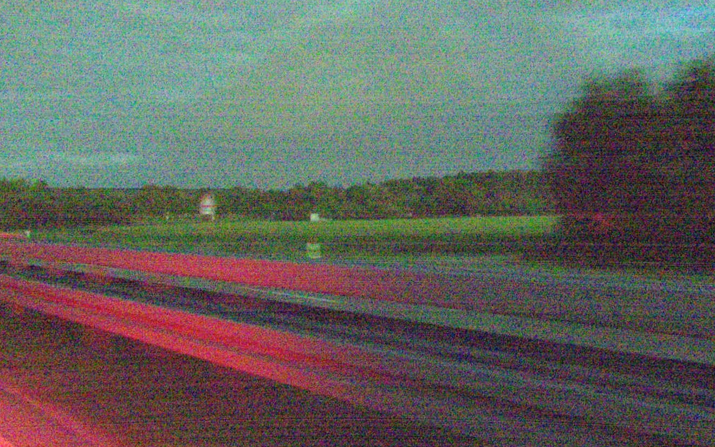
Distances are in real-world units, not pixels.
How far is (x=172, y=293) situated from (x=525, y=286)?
31.1 ft

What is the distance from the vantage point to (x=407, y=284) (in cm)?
1679

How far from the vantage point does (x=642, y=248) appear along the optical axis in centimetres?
1859

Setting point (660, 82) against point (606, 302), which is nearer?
point (606, 302)

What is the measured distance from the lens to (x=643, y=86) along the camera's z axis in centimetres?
1902

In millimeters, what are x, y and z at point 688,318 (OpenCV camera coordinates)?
(6411, 1788, 10606)

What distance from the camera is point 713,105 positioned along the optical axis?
17062mm

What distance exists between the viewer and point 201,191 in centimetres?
2581

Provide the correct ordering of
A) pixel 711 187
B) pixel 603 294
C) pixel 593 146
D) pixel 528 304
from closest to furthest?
pixel 528 304 < pixel 603 294 < pixel 711 187 < pixel 593 146

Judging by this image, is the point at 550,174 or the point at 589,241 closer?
the point at 589,241

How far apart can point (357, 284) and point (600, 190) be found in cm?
945

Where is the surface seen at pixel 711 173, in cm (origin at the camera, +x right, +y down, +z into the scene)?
(1074, -149, 1650)

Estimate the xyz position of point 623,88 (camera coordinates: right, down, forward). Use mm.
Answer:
(9082, -4473, 18429)

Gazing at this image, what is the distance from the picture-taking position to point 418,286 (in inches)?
652

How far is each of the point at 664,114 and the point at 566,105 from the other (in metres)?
3.69

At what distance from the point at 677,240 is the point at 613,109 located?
4.65m

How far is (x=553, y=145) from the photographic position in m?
20.8

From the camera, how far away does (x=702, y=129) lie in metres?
18.3

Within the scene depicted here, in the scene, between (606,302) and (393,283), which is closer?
(606,302)

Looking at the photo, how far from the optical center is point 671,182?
1765 centimetres

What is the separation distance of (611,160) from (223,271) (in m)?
14.7

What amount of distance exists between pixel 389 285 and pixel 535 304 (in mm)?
5229

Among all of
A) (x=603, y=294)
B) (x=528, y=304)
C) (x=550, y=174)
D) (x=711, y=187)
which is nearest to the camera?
(x=528, y=304)
